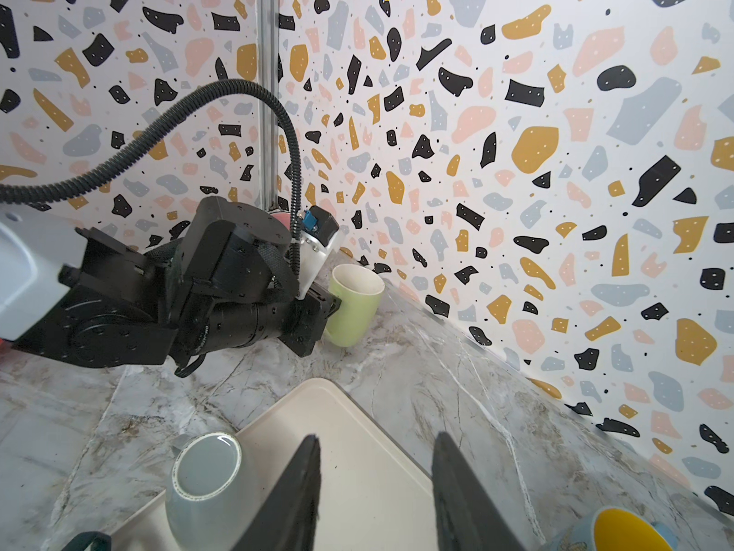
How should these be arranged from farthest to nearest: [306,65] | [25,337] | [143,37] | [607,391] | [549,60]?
[306,65] → [143,37] → [607,391] → [549,60] → [25,337]

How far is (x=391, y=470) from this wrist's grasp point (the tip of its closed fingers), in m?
0.339

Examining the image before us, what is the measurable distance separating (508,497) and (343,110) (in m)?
0.660

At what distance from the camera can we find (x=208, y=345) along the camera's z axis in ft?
0.852

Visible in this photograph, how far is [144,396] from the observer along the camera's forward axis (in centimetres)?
40.7

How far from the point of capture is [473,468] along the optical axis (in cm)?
40.8

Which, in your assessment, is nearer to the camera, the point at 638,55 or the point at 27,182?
the point at 638,55

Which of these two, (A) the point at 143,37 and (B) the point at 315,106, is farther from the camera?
(B) the point at 315,106

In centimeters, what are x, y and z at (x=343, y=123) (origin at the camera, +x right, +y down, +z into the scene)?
(-4.7, -29.1, 63.5)

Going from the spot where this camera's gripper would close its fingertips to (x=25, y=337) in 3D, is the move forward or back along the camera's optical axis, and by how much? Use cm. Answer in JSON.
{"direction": "forward", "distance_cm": 9.6}

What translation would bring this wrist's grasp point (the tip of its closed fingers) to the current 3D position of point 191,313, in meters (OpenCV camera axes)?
(-0.141, -0.022, 0.152)

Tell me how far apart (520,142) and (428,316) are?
34.5 cm

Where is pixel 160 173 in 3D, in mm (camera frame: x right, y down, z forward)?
(-421, -194, 645)

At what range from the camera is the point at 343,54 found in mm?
580

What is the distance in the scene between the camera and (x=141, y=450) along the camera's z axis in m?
0.360

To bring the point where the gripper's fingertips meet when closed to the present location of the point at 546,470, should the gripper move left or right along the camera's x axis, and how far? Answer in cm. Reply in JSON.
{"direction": "right", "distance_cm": 24.6}

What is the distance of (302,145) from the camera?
73.1 centimetres

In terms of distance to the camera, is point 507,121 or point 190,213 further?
point 190,213

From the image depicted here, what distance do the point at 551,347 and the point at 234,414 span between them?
508mm

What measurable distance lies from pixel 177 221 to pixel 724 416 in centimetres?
100.7

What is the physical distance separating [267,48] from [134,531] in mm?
770

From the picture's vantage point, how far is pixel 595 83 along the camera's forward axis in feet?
1.239

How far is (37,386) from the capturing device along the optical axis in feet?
1.291

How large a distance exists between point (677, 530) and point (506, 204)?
18.44 inches

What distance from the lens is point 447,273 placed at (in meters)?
0.604

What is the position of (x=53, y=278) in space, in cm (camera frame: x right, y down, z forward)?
(-17.9, 0.2, 18.3)

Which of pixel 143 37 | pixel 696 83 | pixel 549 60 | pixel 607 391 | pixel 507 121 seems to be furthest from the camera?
pixel 143 37
